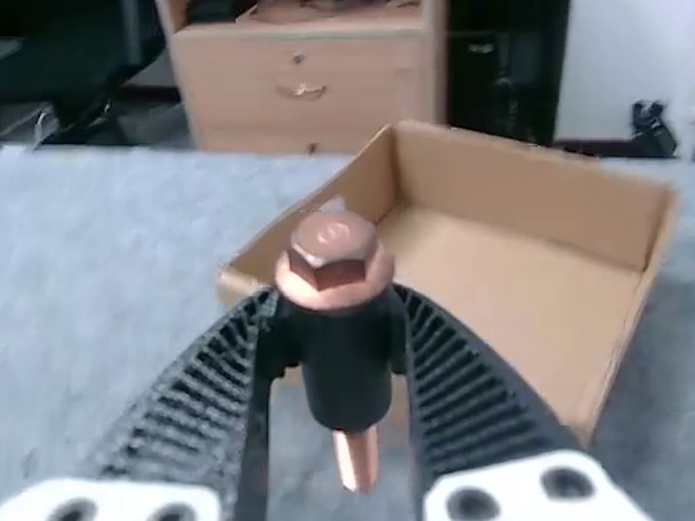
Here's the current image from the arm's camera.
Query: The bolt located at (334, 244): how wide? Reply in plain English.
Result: The real width of the bolt located at (334, 244) is roughly 1.6 cm.
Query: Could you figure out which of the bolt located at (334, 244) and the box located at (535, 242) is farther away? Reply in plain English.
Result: Seen from the camera, of the bolt located at (334, 244) and the box located at (535, 242) the further one is the box.
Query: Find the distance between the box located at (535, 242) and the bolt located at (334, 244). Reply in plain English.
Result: The box located at (535, 242) and the bolt located at (334, 244) are 29.4 cm apart.
